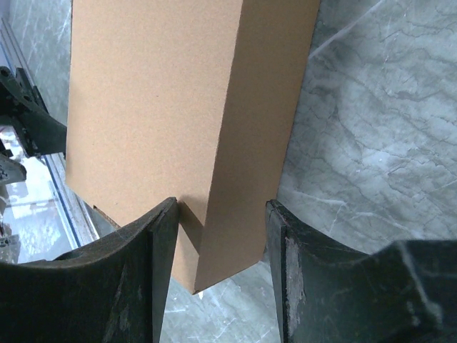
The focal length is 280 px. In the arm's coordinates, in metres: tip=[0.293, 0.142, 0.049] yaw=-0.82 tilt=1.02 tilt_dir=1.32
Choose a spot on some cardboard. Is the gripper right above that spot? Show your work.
Cardboard: at (184, 87)
Where the gripper would land: (228, 201)
Error right in the image ≈ -0.012 m
Error up in the image ≈ 0.058 m
Image right, in the arm's axes = (cos(yaw), sin(yaw)) = (cos(-0.82), sin(-0.82)) = (0.682, -0.731)
Image up, in the arm's axes = (-sin(yaw), cos(yaw)) = (0.731, 0.682)
Move = error right · image right + error up · image up = -0.012 · (0.682, -0.731) + 0.058 · (0.731, 0.682) = (0.034, 0.048) m
Goal = tip + move = (0.293, 0.142) + (0.034, 0.048) = (0.327, 0.190) m
Distance to move = √(0.034² + 0.048²) = 0.059 m
Lined up (within 0.02 m)? 0.059 ≥ 0.02, so no
